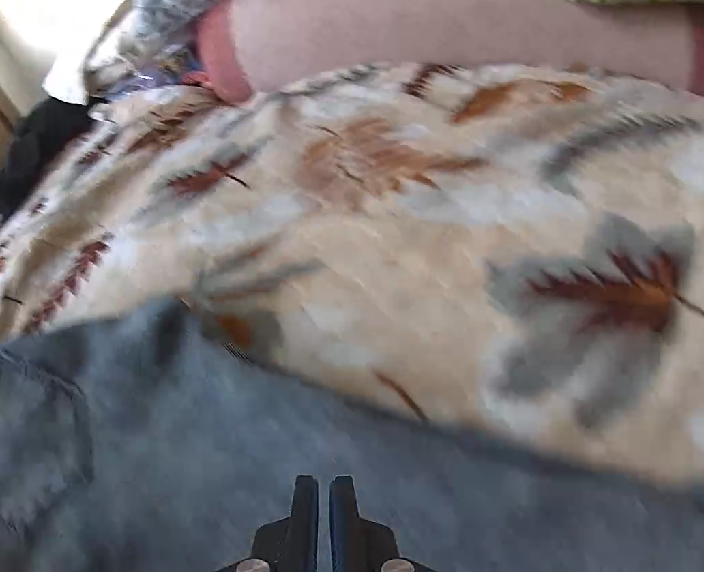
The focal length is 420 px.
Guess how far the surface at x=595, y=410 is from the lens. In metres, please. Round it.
I'd estimate 0.16m.
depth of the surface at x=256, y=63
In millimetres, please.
About 555mm.
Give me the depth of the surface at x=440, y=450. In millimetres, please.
Somewhere near 157mm.
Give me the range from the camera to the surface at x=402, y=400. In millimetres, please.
Somewhere near 193mm.
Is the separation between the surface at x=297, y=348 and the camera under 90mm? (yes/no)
no
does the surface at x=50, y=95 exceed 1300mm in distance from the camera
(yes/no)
no
